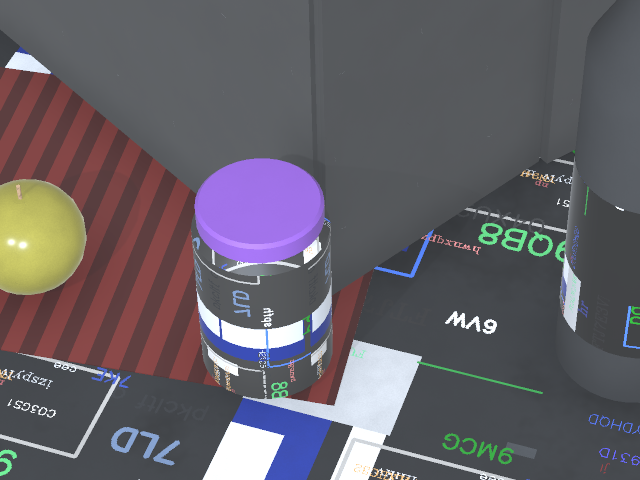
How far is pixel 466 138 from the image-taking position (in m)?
1.202

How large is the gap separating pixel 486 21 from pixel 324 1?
0.151 m

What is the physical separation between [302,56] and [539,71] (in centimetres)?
21.2

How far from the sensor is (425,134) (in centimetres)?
116.8

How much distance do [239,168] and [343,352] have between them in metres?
0.145

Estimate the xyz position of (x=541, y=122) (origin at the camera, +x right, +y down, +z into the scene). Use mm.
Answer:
(144, -77, 1253)

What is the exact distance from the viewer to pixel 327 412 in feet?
3.714

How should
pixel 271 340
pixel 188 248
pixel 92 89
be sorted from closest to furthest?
pixel 271 340 → pixel 188 248 → pixel 92 89

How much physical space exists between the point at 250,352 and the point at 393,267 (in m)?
0.148

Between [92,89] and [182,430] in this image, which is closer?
[182,430]

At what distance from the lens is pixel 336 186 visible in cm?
113.4

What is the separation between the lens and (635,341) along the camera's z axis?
1.094 meters

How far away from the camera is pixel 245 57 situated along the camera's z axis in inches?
44.01

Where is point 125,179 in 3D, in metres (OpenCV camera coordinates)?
(-0.129, -0.040, 1.273)

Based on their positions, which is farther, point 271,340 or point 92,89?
point 92,89

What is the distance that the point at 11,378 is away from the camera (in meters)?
1.155

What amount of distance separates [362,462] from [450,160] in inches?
8.30

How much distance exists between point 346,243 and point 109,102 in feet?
0.730

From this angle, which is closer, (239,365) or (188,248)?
(239,365)

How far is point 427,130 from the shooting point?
1.167 meters

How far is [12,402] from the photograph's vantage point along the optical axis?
44.94 inches

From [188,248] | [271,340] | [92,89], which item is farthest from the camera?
[92,89]

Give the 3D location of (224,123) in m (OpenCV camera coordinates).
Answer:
(-0.059, -0.072, 1.180)
